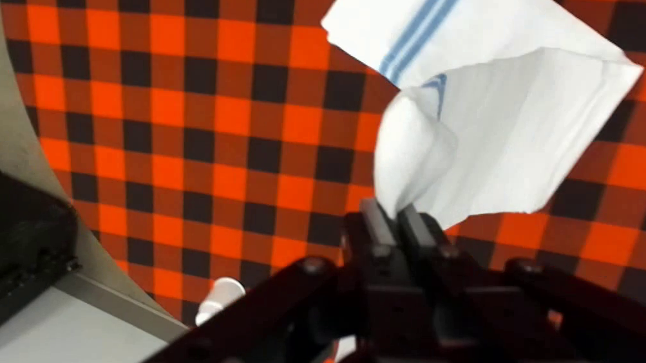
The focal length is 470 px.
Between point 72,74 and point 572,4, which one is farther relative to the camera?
point 72,74

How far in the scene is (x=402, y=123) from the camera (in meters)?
0.178

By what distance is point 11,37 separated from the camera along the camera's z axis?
1.862 feet

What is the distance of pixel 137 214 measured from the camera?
2.037ft

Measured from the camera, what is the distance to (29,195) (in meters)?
1.539

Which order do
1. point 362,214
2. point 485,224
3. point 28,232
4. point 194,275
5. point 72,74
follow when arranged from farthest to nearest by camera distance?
point 28,232 > point 194,275 > point 72,74 > point 485,224 > point 362,214

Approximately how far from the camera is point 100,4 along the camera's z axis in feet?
1.735

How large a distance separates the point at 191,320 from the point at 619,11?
0.611m

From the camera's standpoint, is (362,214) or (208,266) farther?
(208,266)

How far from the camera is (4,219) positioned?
1.400 meters

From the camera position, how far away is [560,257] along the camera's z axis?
51.2 centimetres

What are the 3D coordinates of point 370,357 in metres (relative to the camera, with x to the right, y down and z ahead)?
(0.009, 0.033, 0.089)

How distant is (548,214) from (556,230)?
0.071 feet

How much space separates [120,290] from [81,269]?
0.166m

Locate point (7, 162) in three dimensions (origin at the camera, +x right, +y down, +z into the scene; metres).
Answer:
(-1.150, -0.069, 1.666)

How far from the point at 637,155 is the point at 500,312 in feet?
1.465

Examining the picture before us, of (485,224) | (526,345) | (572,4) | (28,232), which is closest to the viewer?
(526,345)

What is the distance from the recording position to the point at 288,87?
51.1cm

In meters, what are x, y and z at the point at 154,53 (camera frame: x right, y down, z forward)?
(-0.193, -0.148, 0.534)

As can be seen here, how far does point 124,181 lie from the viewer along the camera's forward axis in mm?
607

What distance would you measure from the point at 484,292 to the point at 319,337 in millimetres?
44

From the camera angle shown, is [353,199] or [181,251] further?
[181,251]

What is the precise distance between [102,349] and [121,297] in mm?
241
